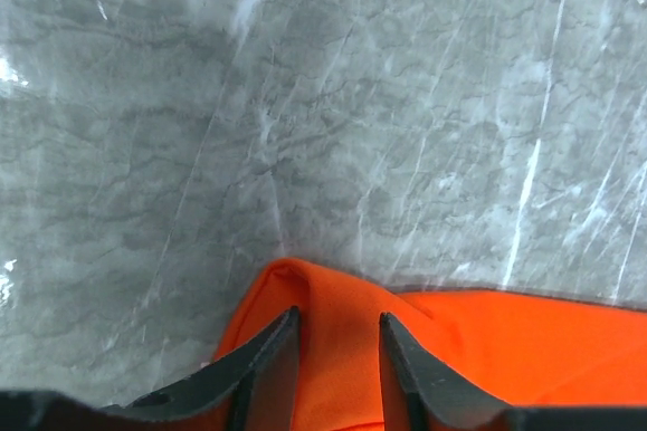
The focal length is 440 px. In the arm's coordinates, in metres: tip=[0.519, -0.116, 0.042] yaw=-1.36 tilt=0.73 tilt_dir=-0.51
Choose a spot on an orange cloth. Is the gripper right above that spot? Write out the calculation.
Orange cloth: pixel (532, 350)
Spot straight below the gripper: (333, 315)
Offset right in the picture: about 0.122 m
Offset up in the picture: about -0.053 m
Picture right, in the arm's axes = (cos(yaw), sin(yaw)) = (cos(-1.36), sin(-1.36)) = (0.209, -0.978)
Picture up, in the arm's axes = (-sin(yaw), cos(yaw)) = (0.978, 0.209)
Move = offset right * picture right + offset up * picture up = 0.122 * (0.209, -0.978) + (-0.053) * (0.978, 0.209) = (-0.026, -0.130) m
Target = tip + move = (0.519, -0.116) + (-0.026, -0.130) = (0.493, -0.246) m
Distance to move = sqrt((-0.026)^2 + (-0.130)^2) = 0.133 m
Lined up (within 0.02 m)? 0.133 >= 0.02, so no
